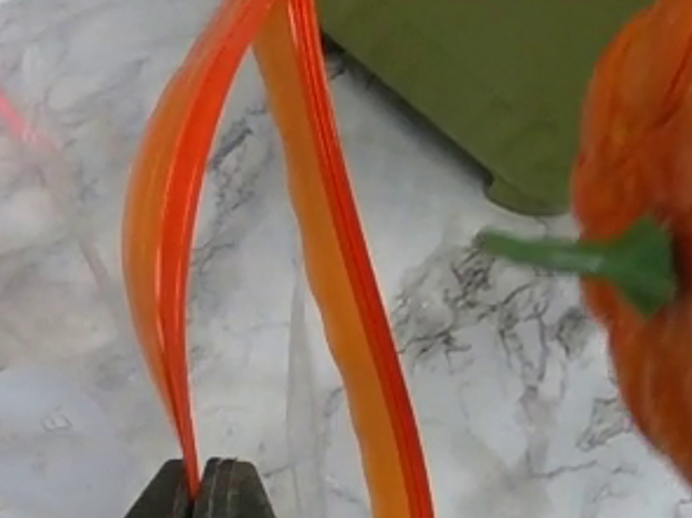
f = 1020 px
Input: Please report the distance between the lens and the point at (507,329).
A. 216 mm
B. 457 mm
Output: B.
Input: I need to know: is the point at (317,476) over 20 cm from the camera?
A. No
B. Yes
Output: B.
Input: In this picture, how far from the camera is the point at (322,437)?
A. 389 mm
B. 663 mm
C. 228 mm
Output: A.
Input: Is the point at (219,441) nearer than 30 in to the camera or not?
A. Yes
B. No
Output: A.
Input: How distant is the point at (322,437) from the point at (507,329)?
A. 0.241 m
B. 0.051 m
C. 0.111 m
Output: C.
